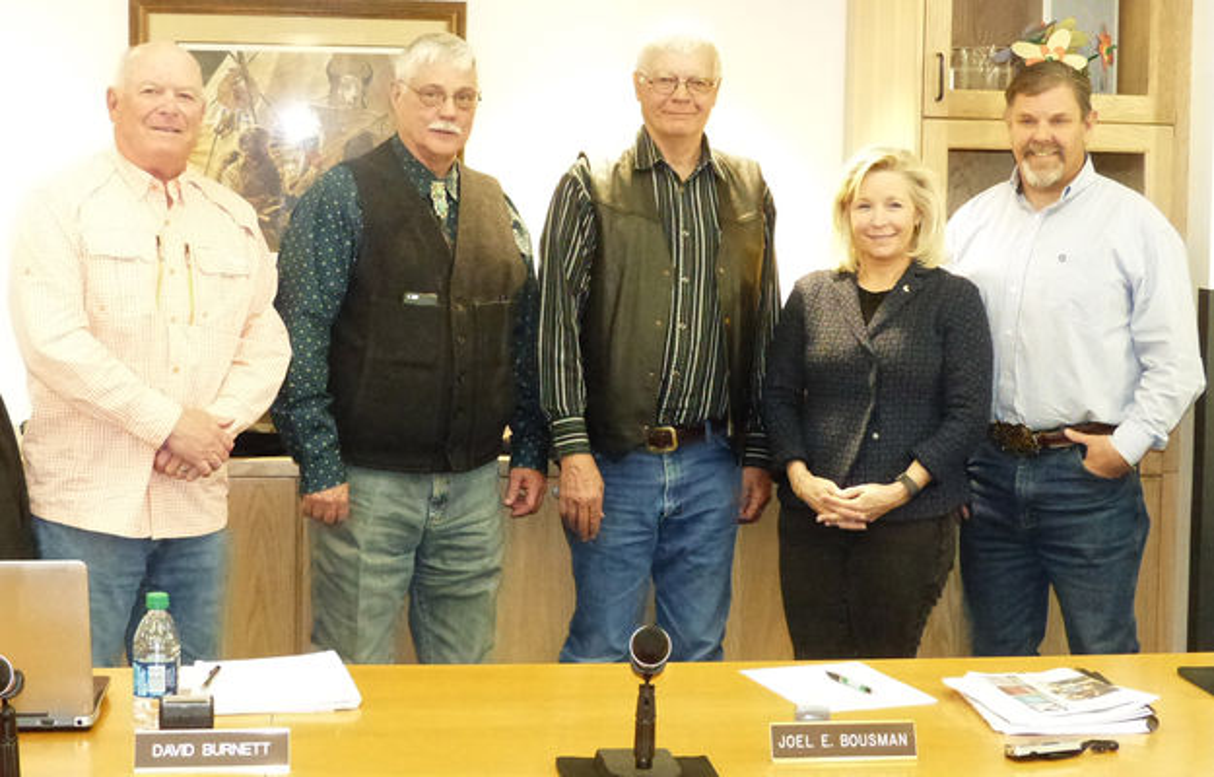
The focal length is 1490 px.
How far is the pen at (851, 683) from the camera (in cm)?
217.1
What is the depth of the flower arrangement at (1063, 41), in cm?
372.3
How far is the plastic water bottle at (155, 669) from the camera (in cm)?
198.4
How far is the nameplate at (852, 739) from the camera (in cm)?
186.5
